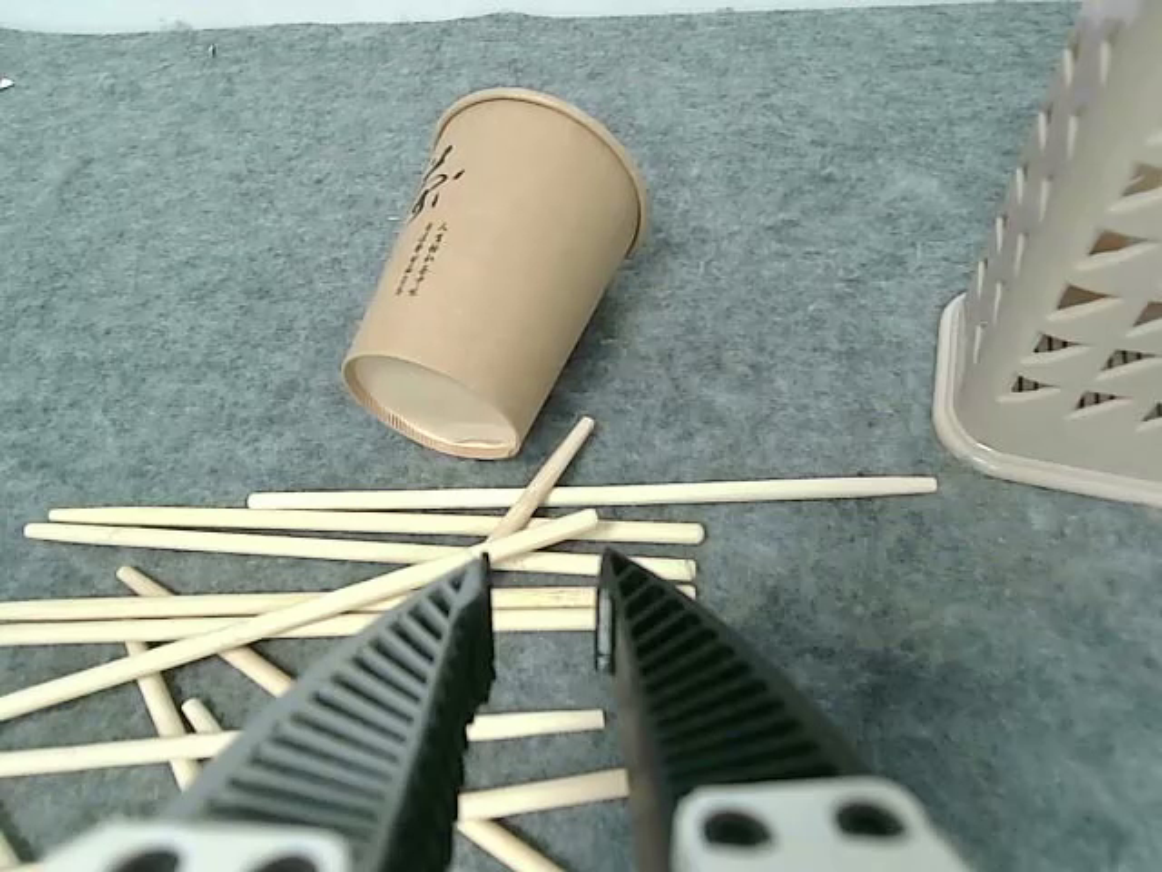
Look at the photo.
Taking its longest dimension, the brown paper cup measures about 0.100 metres.
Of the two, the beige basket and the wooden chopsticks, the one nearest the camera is the beige basket.
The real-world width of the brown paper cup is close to 0.054 metres.
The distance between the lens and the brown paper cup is 0.206 metres.
